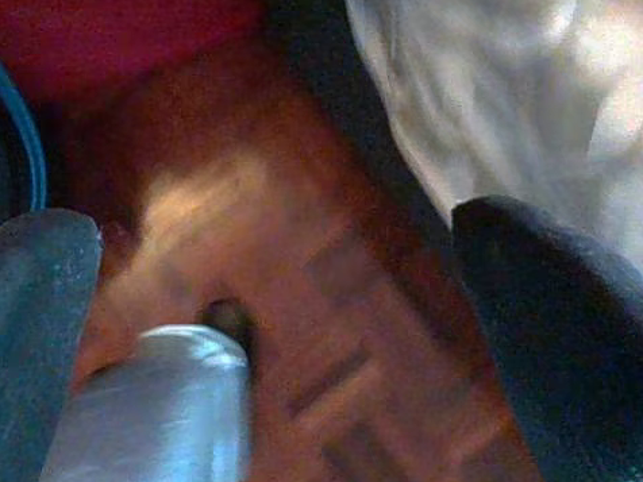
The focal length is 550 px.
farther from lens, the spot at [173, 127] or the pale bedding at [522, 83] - the spot at [173, 127]
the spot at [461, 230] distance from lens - 10.4 cm
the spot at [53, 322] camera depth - 7.5 cm
